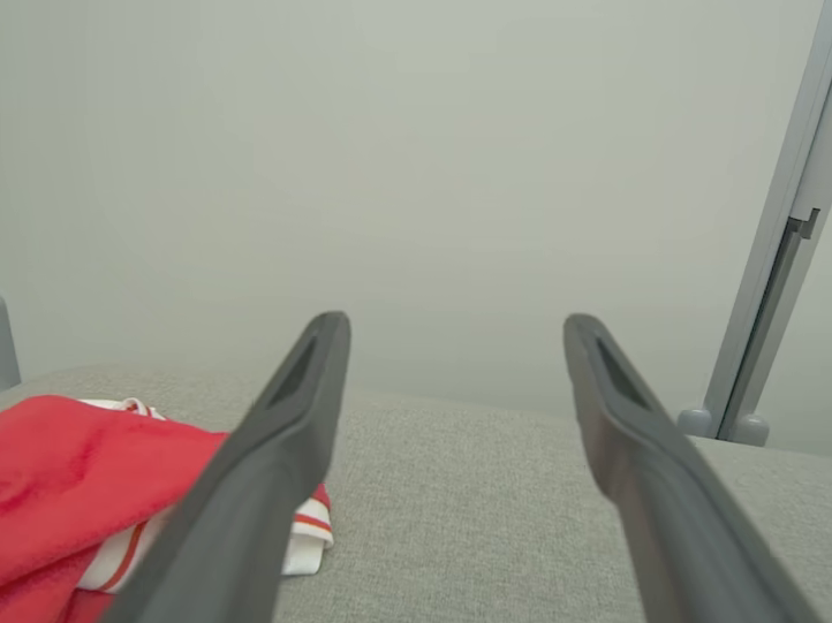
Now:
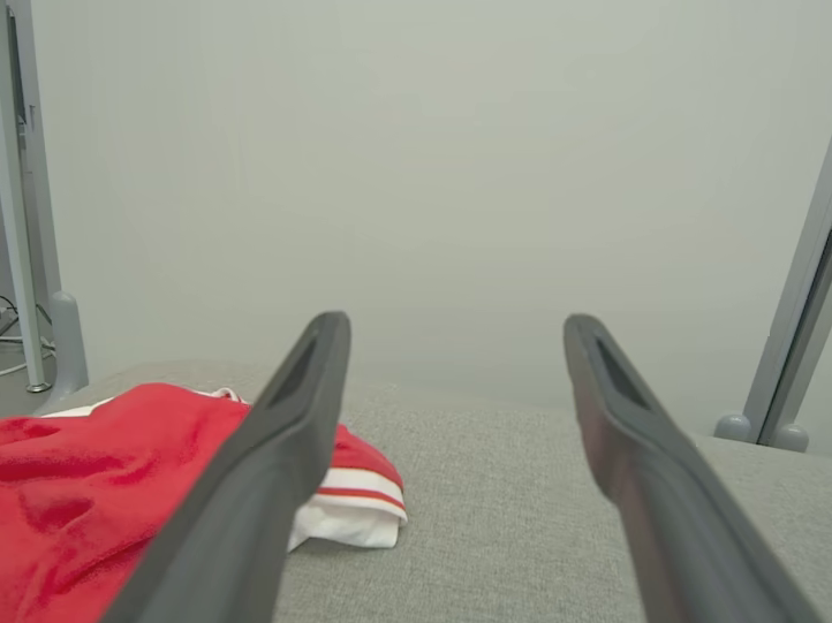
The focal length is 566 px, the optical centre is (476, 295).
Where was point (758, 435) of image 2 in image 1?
[718, 429]
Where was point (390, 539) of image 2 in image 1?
[312, 564]
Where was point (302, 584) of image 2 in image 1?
hidden
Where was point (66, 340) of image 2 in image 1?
out of view
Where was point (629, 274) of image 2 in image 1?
[587, 266]
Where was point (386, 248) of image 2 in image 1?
[334, 241]
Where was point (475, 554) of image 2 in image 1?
[408, 577]
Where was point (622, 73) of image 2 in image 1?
[577, 56]
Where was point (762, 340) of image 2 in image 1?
[722, 331]
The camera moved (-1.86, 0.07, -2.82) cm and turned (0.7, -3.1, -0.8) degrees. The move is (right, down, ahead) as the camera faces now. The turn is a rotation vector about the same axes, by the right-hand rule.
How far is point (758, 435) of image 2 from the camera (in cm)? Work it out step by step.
In image 1: (718, 429)
Lens distortion: small
Without the rotation = (718, 429) rotated by (-0.7, 3.1, 0.8) degrees = (754, 443)
Parallax in y = 443 - 435 = 8 px, too small to triangulate
Depth: about 72.1 cm
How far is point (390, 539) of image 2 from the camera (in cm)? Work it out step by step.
In image 1: (312, 564)
Lens distortion: small
Without the rotation = (312, 564) rotated by (-0.7, 3.1, 0.8) degrees = (340, 567)
Parallax in x = 340 - 390 = -50 px
Pixels from centre = 340 - 476 = -136 px
Depth = (focal length * move right - pixels from centre * move ahead) / parallax = (566 * (-1.86) - (-136) * (-2.82)) / (-50) = (-1052.76 - 383.52) / (-50) = -1436.28 / (-50) = 28.7 cm
